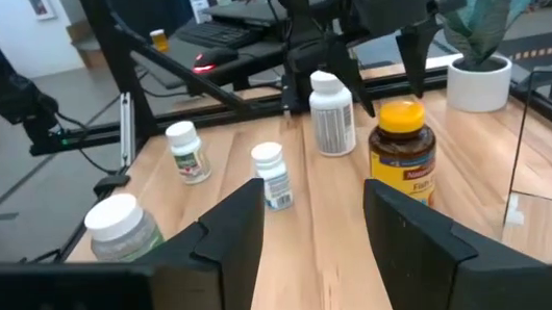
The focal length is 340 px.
Question: If the robot picked up the white cap at pixel x=114, y=217, would it need to carry it left or right to reach the white bottle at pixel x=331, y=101?
Answer: right

Question: In what sideways direction, relative to this photo, does the yellow cap at pixel x=403, y=113 have to be moved to line up with the gripper?
Answer: left

Question: The yellow cap at pixel x=403, y=113 stays where it is. Does the white cap at pixel x=114, y=217 need to move up or down in the image to get there?
Answer: up

Question: Image-space vertical direction needed to move the white bottle onto the white cap at pixel x=114, y=217: up or down?
Answer: down

Question: Depth from the camera, the white bottle as reference: is the white cap at pixel x=114, y=217 farther or closer?
Answer: closer

